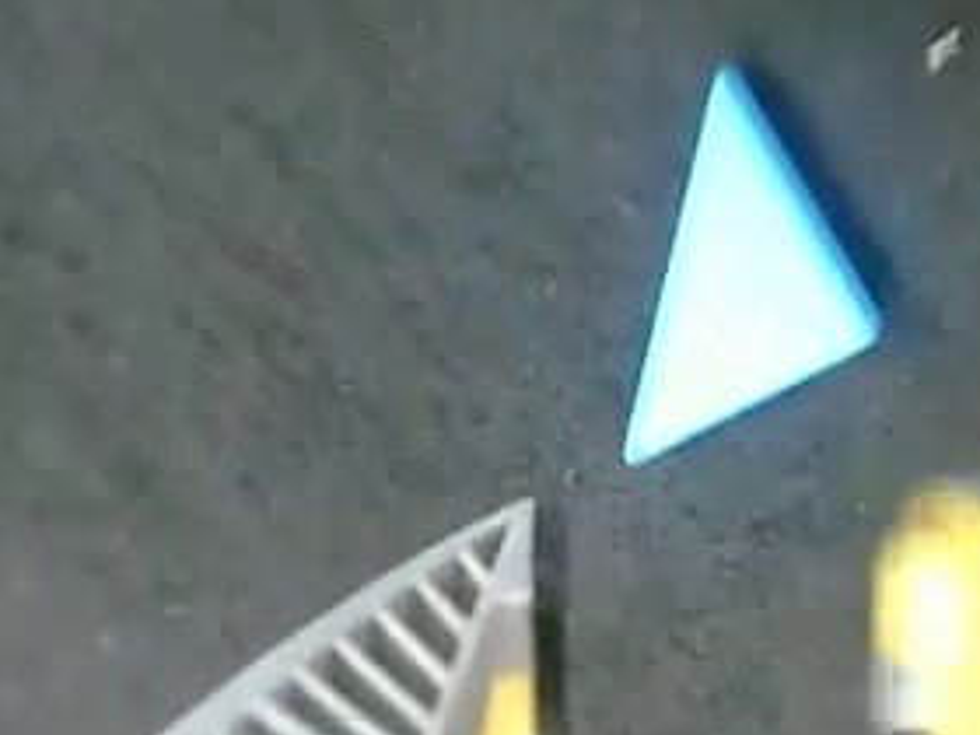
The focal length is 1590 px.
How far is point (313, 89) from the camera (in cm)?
19.6
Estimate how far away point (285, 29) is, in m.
0.195
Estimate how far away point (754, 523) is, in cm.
19.6
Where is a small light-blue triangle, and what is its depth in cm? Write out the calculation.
Pixel: (747, 281)
Edges: (670, 263), (877, 313)
Size in the image = √((877 - 670)² + (313 - 263)²) = 213 px
Physical size ≈ 2.5 cm
Distance = focal length × physical size / size in the image = 1590 × 2.5 / 213 = 18.7 cm
